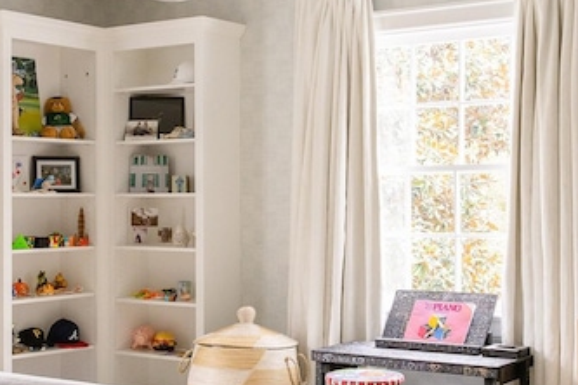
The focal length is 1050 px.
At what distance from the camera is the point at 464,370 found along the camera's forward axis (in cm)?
437

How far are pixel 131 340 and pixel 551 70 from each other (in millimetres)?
2788

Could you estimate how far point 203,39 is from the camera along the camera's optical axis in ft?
18.0

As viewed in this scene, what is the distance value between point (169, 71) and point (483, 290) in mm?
2174

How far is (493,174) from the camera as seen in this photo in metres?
5.05

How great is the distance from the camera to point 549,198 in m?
4.63

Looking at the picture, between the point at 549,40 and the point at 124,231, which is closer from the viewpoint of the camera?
the point at 549,40

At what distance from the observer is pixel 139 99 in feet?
19.1

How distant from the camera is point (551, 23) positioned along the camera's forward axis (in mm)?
4668

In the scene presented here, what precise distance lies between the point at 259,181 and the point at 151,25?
101 centimetres

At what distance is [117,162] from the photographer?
5.85m

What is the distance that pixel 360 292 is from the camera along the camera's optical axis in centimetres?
521

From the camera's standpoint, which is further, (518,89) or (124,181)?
(124,181)

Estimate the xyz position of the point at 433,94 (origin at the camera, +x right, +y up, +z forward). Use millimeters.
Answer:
(714, 485, 5218)

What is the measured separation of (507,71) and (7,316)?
2.74 metres

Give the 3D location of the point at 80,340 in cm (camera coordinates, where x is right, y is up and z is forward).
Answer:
(-116, -83, 586)

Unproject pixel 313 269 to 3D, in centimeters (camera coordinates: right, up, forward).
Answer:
(12, -39, 525)

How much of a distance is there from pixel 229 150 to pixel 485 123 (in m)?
1.40

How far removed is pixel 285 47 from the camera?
557cm

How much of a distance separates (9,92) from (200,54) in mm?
984

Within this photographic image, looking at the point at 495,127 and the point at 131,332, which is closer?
the point at 495,127
